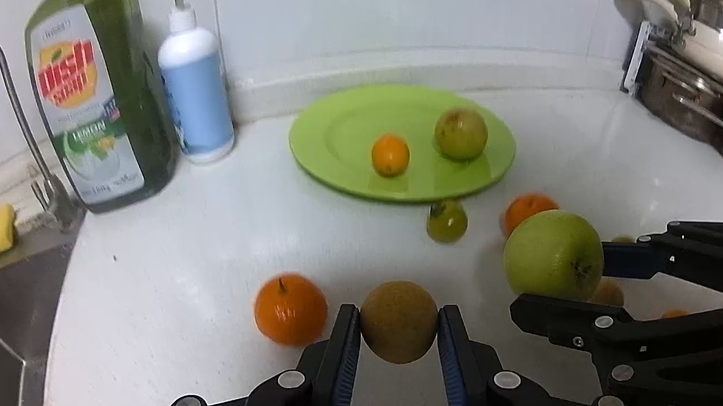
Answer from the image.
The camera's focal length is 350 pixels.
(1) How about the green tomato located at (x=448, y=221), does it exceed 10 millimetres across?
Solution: Yes.
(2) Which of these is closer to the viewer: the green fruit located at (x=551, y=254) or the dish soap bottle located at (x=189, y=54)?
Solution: green fruit
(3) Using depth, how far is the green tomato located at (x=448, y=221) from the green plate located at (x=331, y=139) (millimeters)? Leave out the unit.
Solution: 161
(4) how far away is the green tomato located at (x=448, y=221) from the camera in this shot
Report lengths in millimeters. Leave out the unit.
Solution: 236
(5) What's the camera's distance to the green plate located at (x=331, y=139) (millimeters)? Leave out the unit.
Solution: 333
